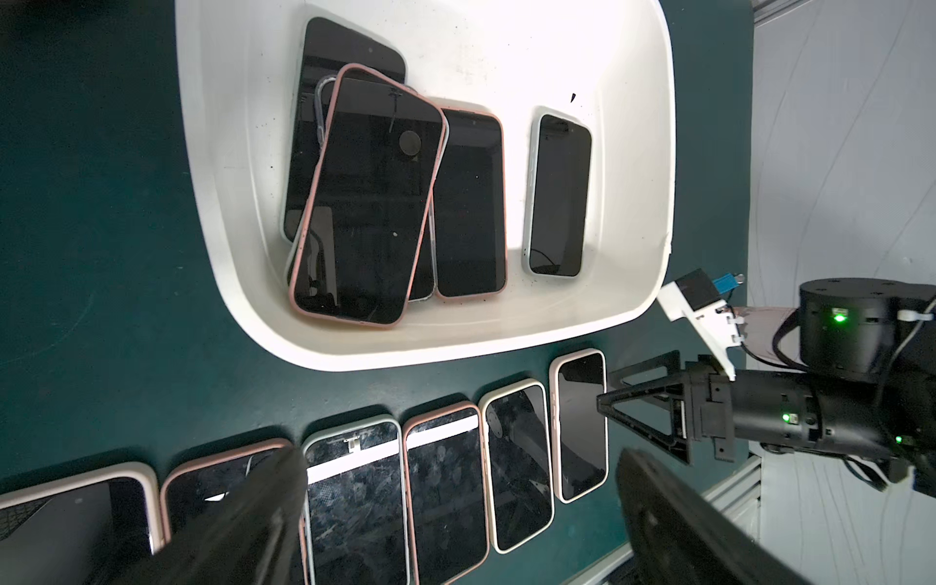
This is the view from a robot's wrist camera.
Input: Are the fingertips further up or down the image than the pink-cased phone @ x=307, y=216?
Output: down
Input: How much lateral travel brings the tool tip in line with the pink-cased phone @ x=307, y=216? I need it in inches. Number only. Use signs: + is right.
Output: -3.7
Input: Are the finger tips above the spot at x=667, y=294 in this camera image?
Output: no
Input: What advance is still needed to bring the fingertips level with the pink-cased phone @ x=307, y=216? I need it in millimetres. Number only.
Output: 129
